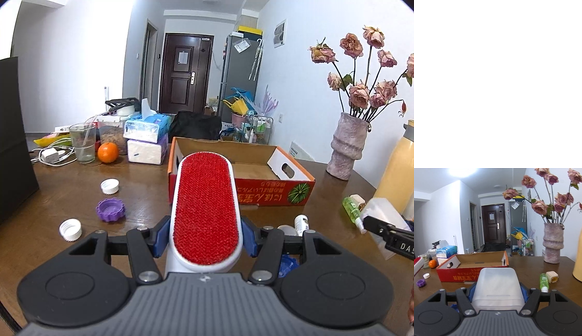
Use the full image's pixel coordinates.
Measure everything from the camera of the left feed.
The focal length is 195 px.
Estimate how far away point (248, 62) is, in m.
2.597
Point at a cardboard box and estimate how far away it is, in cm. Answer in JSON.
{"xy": [259, 192], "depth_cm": 38.1}
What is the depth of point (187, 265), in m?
0.107
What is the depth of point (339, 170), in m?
0.589
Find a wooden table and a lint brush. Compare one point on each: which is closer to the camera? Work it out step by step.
Wooden table: at (78, 196), depth ≈ 34.8 cm
Lint brush: at (206, 207), depth ≈ 14.1 cm
Compare the depths: 14.1 < 34.8
Closer: lint brush
